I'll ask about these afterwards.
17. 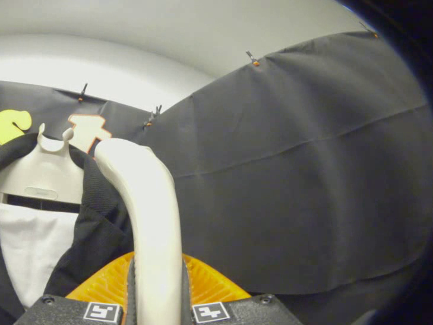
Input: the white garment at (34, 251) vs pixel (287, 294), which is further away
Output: Pixel (287, 294) is farther.
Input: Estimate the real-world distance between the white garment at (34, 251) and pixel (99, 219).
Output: About 97 millimeters, straight-line.
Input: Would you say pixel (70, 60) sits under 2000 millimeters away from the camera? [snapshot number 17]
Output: yes
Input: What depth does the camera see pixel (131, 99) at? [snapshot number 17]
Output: Pixel (131, 99) sits about 880 millimeters away.
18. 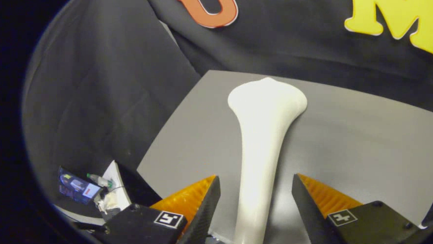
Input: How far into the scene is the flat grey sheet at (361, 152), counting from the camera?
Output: Depth: 114 millimeters.
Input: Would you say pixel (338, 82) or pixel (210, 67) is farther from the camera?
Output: I'd go with pixel (210, 67).
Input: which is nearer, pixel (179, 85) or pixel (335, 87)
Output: pixel (335, 87)
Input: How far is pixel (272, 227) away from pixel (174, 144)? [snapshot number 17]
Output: Around 460 millimeters, point to point.
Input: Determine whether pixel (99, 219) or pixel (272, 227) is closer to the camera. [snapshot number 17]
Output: Going with pixel (99, 219).
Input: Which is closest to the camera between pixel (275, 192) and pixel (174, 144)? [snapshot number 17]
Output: Looks like pixel (275, 192).
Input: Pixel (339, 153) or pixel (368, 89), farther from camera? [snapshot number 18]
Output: It's pixel (368, 89).
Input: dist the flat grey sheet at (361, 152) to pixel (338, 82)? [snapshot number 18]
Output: Somewhere around 464 millimeters.
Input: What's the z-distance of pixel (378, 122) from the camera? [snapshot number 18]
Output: About 114 millimeters from the camera.
